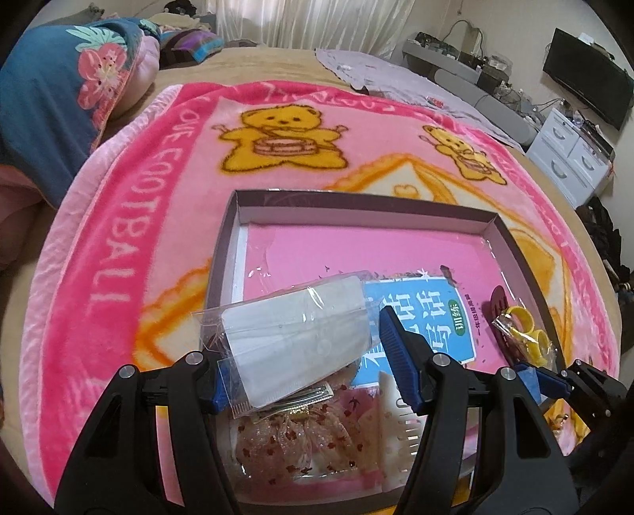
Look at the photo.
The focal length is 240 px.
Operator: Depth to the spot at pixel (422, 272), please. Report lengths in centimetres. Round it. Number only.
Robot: 21
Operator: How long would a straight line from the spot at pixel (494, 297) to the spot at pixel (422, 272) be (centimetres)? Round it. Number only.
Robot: 8
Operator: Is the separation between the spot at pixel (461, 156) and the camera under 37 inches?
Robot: Yes.
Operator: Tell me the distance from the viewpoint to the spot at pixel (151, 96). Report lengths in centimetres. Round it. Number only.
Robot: 44
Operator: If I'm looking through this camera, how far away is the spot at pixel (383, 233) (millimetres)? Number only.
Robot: 234
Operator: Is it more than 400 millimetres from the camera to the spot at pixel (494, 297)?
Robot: No.
